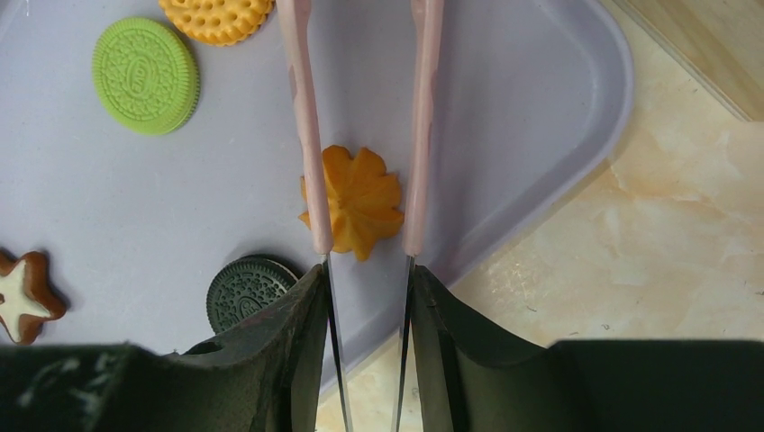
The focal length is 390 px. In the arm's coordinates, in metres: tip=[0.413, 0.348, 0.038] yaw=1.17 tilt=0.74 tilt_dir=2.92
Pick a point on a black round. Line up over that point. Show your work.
Black round: pixel (253, 281)
Where the gripper would land: (377, 263)
Offset right in the picture: about -0.050 m
Offset up in the picture: about -0.007 m
Picture right, in the arm's axes = (cos(yaw), sin(yaw)) = (cos(1.17), sin(1.17)) = (0.390, 0.921)
Picture up, in the arm's axes = (-sin(yaw), cos(yaw)) = (-0.921, 0.390)
Move = offset right * picture right + offset up * picture up = -0.050 * (0.390, 0.921) + (-0.007) * (-0.921, 0.390) = (-0.013, -0.049) m
New position = tip + move = (0.413, 0.348) + (-0.013, -0.049) = (0.400, 0.299) m
Length of the move = sqrt((-0.013)^2 + (-0.049)^2) = 0.051 m
Lined up already (within 0.02 m)? 0.051 >= 0.02, so no
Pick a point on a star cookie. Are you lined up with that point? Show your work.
Star cookie: pixel (32, 306)
Where the gripper would land: (377, 263)
Offset right in the picture: about -0.167 m
Offset up in the picture: about -0.028 m
Picture right, in the arm's axes = (cos(yaw), sin(yaw)) = (cos(1.17), sin(1.17)) = (0.390, 0.921)
Picture up, in the arm's axes = (-sin(yaw), cos(yaw)) = (-0.921, 0.390)
Move = offset right * picture right + offset up * picture up = -0.167 * (0.390, 0.921) + (-0.028) * (-0.921, 0.390) = (-0.039, -0.165) m
New position = tip + move = (0.413, 0.348) + (-0.039, -0.165) = (0.374, 0.183) m
Length of the move = sqrt((-0.039)^2 + (-0.165)^2) = 0.170 m
Lined up (within 0.02 m)? 0.170 >= 0.02, so no
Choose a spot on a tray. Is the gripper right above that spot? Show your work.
Tray: pixel (144, 209)
Where the gripper would land: (377, 263)
Offset right in the picture: about -0.108 m
Offset up in the picture: about 0.021 m
Picture right, in the arm's axes = (cos(yaw), sin(yaw)) = (cos(1.17), sin(1.17)) = (0.390, 0.921)
Picture up, in the arm's axes = (-sin(yaw), cos(yaw)) = (-0.921, 0.390)
Move = offset right * picture right + offset up * picture up = -0.108 * (0.390, 0.921) + 0.021 * (-0.921, 0.390) = (-0.061, -0.091) m
New position = tip + move = (0.413, 0.348) + (-0.061, -0.091) = (0.352, 0.257) m
Length of the move = sqrt((-0.061)^2 + (-0.091)^2) = 0.110 m
Lined up (within 0.02 m)? 0.110 >= 0.02, so no
